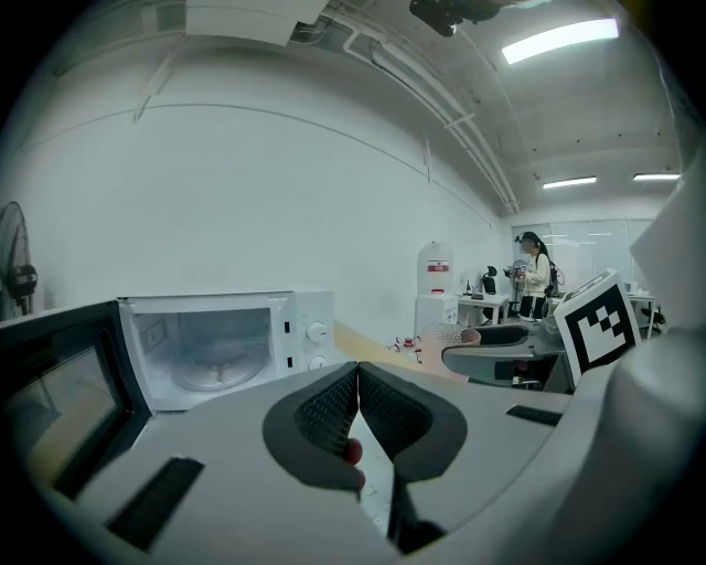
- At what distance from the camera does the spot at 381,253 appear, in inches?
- The range from the camera to the spot at 381,253 is 49.0 in.
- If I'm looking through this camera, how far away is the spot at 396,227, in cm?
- The spot at 396,227 appears at a camera distance of 133.0 cm.
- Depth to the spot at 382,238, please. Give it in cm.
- The spot at 382,238 is at a depth of 124.6 cm.
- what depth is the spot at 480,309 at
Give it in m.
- The spot at 480,309 is at a depth of 2.528 m.
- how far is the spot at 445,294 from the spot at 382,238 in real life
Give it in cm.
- The 3D distance between the spot at 382,238 and the spot at 445,294 comes to 76.7 cm.
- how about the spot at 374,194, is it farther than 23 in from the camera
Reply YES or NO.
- YES
